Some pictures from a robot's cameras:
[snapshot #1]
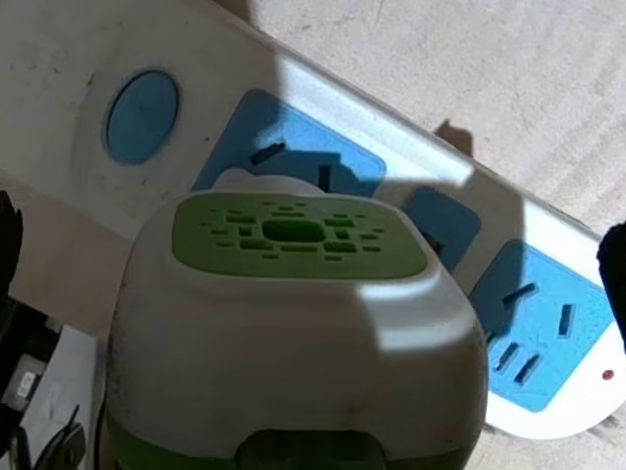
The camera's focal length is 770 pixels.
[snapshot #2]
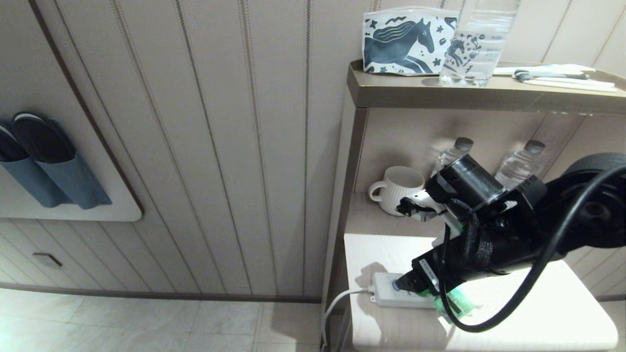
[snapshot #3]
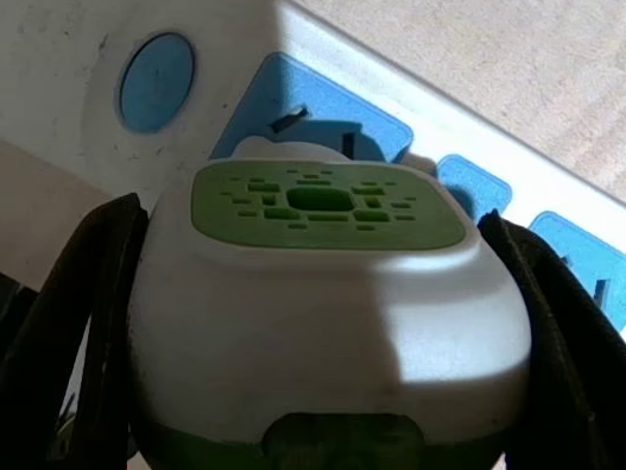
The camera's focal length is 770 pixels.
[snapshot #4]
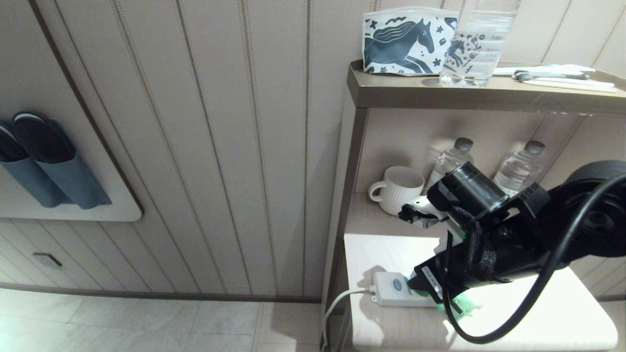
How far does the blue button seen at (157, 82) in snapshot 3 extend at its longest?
21 mm or so.
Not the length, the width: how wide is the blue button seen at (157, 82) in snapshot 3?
Roughly 14 mm.
